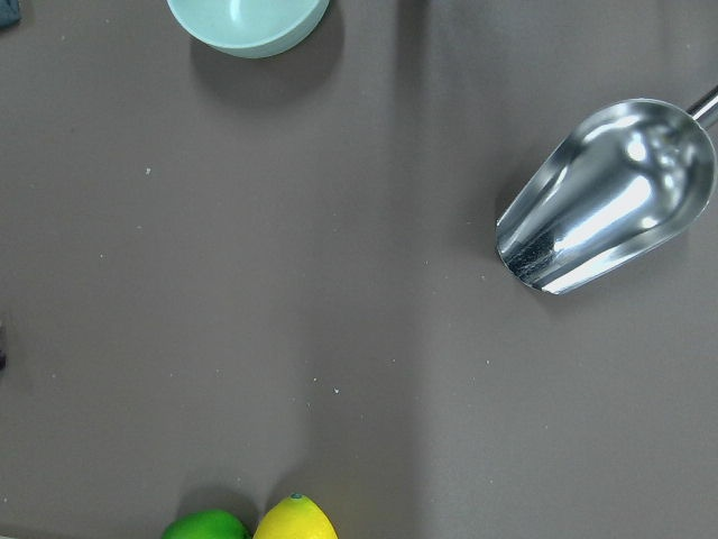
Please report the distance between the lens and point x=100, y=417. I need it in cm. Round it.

44cm

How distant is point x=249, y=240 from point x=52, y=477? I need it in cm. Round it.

27cm

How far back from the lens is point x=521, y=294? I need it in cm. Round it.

39cm

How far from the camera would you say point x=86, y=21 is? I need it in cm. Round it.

47cm

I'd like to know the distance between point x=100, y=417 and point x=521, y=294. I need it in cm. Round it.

36cm

